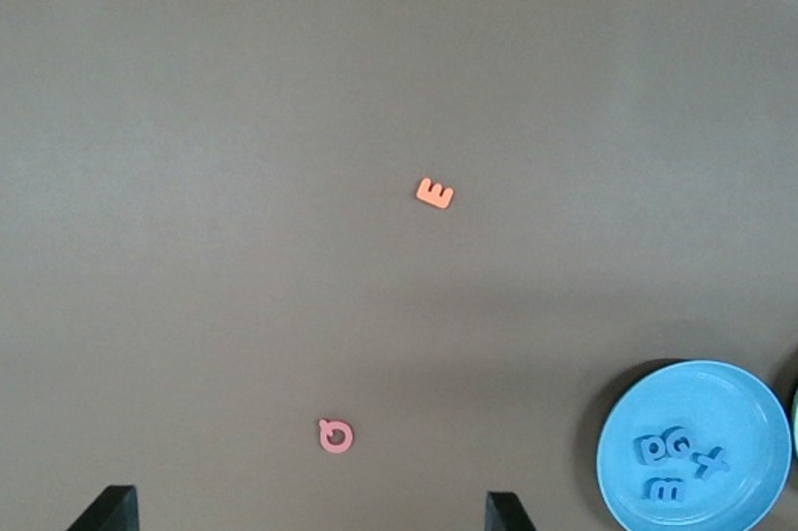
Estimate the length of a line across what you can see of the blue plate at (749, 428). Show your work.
Actual span ≈ 19.7 cm
Opposite edges: (597, 456), (792, 456)
Span in the image = 792 - 597 = 195 px
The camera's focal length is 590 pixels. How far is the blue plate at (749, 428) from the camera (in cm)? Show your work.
Depth = focal length · actual span / span in the image = 590 · 19.7 / 195 = 59.6 cm
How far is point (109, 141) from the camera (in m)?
0.56
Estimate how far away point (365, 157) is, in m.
0.57
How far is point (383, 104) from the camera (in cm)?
56.5
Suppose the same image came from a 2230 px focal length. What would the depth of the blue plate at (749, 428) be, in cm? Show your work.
Depth = focal length · actual span / span in the image = 2230 · 19.7 / 195 = 225.3 cm
